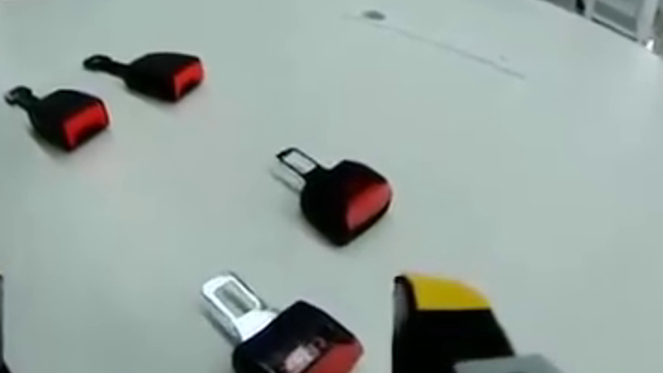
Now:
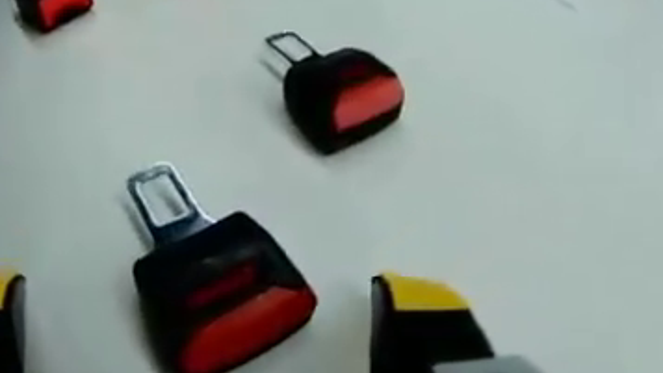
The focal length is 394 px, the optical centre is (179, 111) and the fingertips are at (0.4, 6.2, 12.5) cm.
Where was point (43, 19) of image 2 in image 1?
[67, 139]
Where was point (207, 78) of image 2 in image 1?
[231, 193]
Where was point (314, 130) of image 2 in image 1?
[329, 229]
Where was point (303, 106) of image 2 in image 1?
[317, 211]
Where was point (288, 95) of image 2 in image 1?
[304, 203]
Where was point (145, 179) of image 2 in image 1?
[216, 287]
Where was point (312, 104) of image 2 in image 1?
[326, 210]
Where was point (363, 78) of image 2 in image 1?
[363, 186]
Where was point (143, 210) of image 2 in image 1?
[222, 313]
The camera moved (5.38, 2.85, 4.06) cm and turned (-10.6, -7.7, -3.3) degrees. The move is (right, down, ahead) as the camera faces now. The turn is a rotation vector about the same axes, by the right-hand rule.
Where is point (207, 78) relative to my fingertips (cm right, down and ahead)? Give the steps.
Same point in image 1: (231, 193)
Lens distortion: small
Without the rotation = (231, 193) rotated by (10.6, 7.7, 3.3) degrees = (282, 124)
Shift in x = 282 - 207 = 75 px
Pixels from centre = 282 - 179 = 103 px
Depth = (focal length · move right - pixels from centre · move ahead) / shift = (394 · 5.38 - 103 · 4.06) / 75 = (2119.72 - 418.18) / 75 = 1701.54 / 75 = 22.7 cm
Right of the camera = (x - centre x) · depth / focal length = (207 - 179) · 22.7 / 394 = 1.6 cm
Down from the camera = (y - centre y) · depth / focal length = (78 - 111) · 22.7 / 394 = -1.9 cm
Offset = (right, down, depth) - fingertips = (1.6, -1.9, 22.7) - (0.4, 6.2, 12.5) = (1.2, -8.1, 10.2) cm
Between the fingers? no
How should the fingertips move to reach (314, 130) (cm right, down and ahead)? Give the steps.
Same point in image 1: (329, 229)
Lens distortion: too large to triangulate
Depth by eye ≈ 17.2 cm
Right of the camera ≈ 6.1 cm
Down from the camera ≈ 0.9 cm
Offset = (right, down, depth) - fingertips = (6.1, 0.9, 17.2) - (0.4, 6.2, 12.5) = (5.7, -5.3, 4.7) cm
Between the fingers? no
